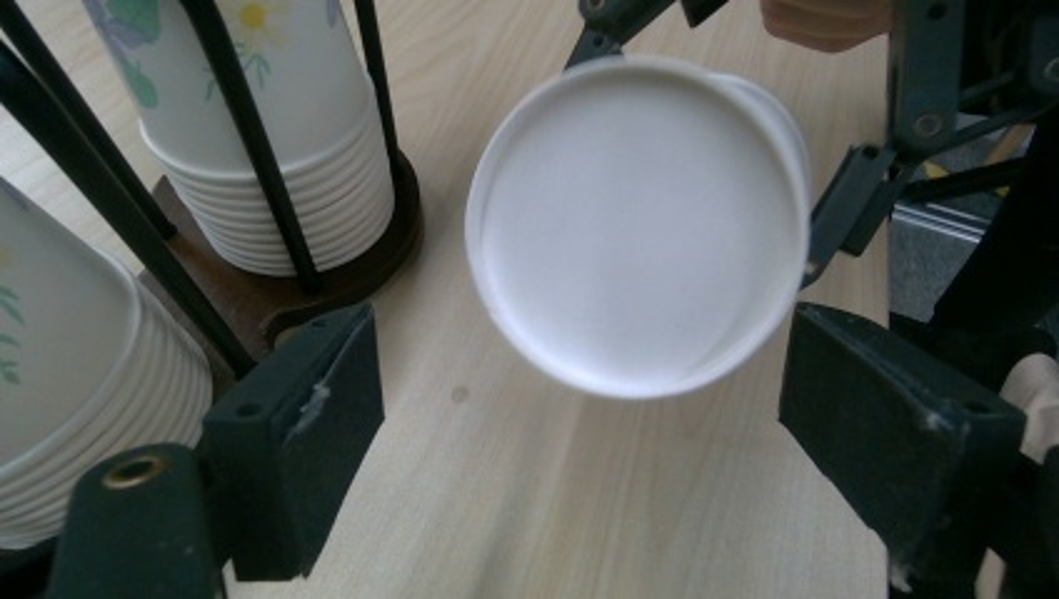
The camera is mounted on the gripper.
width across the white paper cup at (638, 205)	53 mm
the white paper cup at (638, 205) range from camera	86 mm
